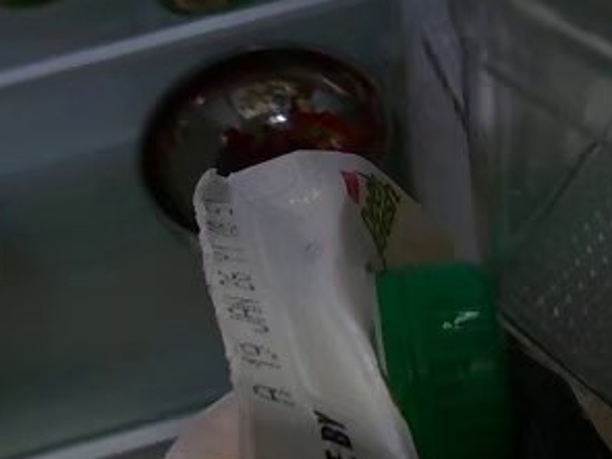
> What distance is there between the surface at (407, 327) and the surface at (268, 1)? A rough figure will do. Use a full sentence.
Measured point to point, the surface at (407, 327) and the surface at (268, 1) are 34 cm apart.
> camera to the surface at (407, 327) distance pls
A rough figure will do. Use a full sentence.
In camera coordinates, the surface at (407, 327) has a depth of 8 cm.
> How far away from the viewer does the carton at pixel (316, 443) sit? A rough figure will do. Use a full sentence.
The carton at pixel (316, 443) appears at a camera distance of 7 cm.
